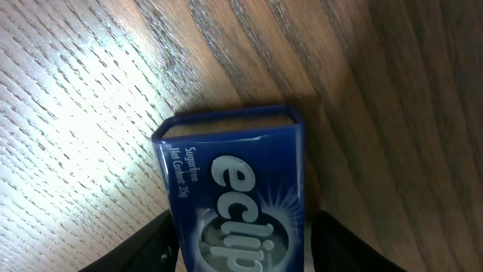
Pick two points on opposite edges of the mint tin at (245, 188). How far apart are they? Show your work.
Actual span ≈ 3.7 cm
Edge pixels: (166, 189), (302, 188)
Apparent span = √((302 − 166)² + (189 − 188)²) = 136 px
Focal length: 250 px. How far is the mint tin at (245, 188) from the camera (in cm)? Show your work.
Depth = focal length × actual span / apparent span = 250 × 3.7 / 136 = 6.8 cm
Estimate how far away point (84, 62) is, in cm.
7.3
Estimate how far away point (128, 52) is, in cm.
7.2
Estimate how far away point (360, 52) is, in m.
0.074
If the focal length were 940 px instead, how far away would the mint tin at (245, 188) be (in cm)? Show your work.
Depth = focal length × actual span / apparent span = 940 × 3.7 / 136 = 25.6 cm
